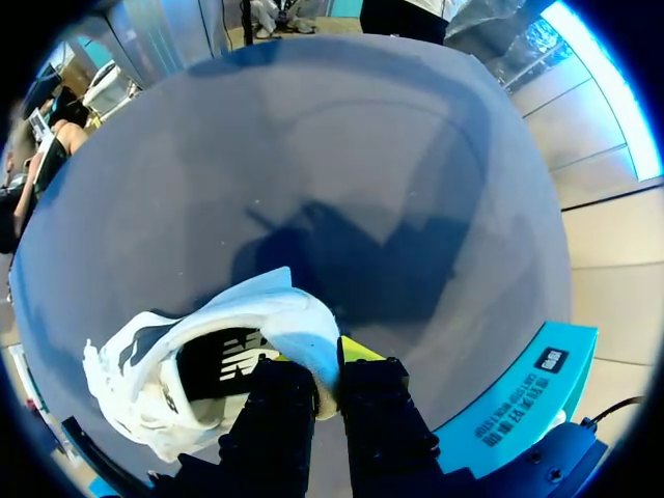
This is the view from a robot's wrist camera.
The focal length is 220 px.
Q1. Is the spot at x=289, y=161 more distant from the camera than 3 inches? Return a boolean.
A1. True

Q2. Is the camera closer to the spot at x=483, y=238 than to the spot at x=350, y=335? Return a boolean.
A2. False

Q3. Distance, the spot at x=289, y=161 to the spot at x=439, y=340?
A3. Roughly 10.1 inches

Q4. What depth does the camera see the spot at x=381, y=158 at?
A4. Roughly 8.7 inches

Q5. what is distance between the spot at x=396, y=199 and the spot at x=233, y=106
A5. Roughly 8.7 inches

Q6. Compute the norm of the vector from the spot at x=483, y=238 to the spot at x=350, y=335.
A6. Roughly 8.4 inches

